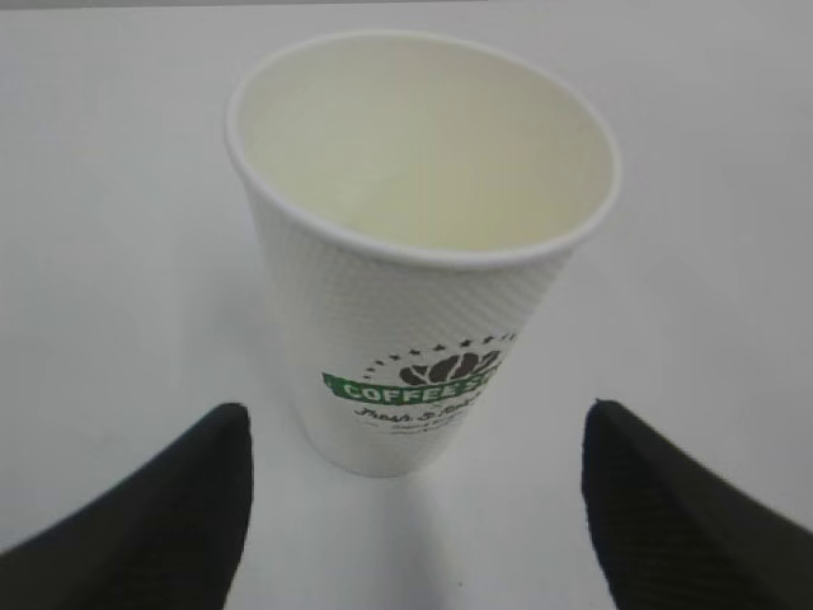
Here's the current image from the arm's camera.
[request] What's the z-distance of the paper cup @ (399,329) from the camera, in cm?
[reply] 13.4
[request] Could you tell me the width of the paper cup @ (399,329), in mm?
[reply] 83
